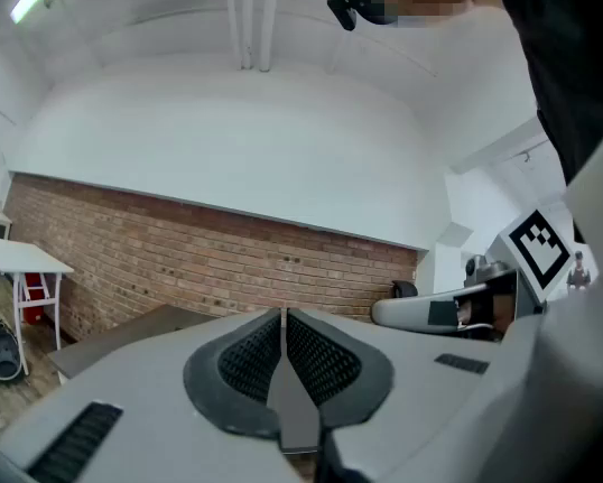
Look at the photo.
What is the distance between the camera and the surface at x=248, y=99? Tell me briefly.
Estimated at 0.995 meters.
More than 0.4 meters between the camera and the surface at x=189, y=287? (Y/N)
Y
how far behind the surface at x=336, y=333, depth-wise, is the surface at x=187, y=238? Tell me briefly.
0.860 meters, approximately.
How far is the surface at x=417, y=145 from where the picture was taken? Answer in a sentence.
The surface at x=417, y=145 sits about 1.395 meters away.
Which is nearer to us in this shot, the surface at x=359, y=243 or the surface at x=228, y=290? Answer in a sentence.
The surface at x=228, y=290 is in front.
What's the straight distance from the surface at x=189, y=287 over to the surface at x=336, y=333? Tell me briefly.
1.120 meters or so.
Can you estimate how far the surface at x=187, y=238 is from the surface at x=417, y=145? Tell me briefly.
Just about 2.187 meters.
